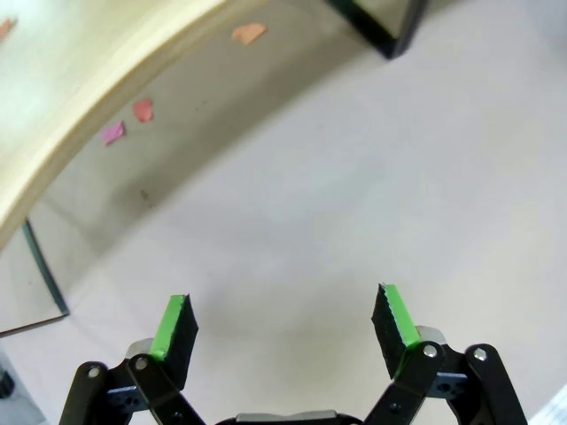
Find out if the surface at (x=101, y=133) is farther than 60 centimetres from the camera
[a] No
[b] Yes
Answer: a
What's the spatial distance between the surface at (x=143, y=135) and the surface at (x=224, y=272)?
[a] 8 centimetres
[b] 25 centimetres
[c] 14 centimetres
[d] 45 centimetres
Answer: c
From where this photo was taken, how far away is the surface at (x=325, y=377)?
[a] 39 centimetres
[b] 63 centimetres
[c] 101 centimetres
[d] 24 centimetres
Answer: d
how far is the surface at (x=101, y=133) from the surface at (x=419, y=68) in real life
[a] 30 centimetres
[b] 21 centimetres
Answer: a
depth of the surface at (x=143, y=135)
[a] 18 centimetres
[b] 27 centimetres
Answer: b
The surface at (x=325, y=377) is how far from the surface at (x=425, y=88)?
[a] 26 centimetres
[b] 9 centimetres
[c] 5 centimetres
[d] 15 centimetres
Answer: a
